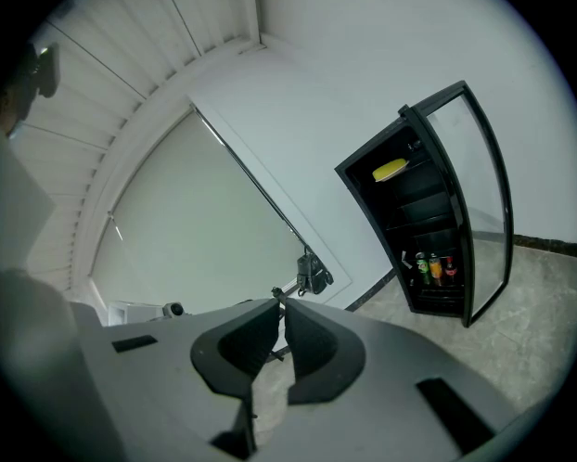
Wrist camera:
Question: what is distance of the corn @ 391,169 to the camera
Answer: Maybe 51.1 cm.

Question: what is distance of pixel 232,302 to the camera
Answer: Maybe 121.1 cm.

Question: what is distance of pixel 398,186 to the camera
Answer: Maybe 67.1 cm.

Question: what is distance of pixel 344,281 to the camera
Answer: Maybe 109.4 cm.

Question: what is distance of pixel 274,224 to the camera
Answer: Maybe 121.8 cm.

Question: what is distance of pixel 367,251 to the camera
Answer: Maybe 106.3 cm.

